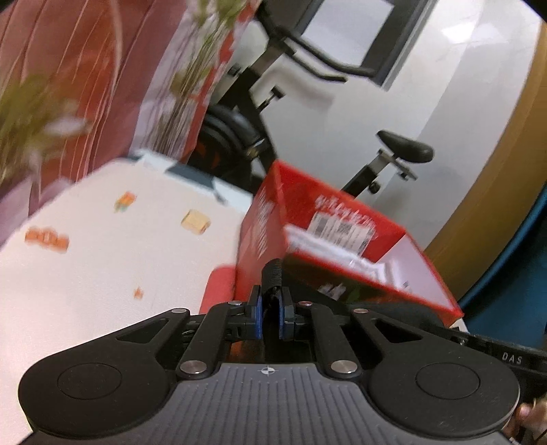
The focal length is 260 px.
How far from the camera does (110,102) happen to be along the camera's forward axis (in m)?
0.287

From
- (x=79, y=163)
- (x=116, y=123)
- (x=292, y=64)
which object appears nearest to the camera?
(x=79, y=163)

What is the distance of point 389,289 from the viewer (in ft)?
0.752

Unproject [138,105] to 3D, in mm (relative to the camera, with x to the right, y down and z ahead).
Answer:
(-234, -222, 377)

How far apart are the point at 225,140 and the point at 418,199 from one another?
0.810m

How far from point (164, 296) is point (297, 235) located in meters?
0.246

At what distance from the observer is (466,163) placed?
27.46 inches

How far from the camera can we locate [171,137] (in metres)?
0.609

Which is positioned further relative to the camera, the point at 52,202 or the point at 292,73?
the point at 292,73

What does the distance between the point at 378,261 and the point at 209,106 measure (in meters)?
0.751

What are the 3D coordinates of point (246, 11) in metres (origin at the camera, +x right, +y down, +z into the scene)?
(-0.061, -0.603, 0.514)

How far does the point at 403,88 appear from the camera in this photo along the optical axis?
37.99 inches

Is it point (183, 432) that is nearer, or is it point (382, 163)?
point (183, 432)

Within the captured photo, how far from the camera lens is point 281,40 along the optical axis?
0.670 metres

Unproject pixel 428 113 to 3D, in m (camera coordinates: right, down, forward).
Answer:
(0.803, -0.582, 1.000)

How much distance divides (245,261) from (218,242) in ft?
0.253

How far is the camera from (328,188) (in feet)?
1.340

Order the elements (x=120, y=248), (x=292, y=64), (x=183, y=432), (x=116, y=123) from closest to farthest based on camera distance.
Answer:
(x=183, y=432) < (x=120, y=248) < (x=116, y=123) < (x=292, y=64)

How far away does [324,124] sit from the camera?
1098mm

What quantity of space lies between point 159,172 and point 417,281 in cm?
51.2

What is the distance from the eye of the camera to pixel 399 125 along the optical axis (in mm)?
1061

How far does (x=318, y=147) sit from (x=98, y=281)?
111.2 cm
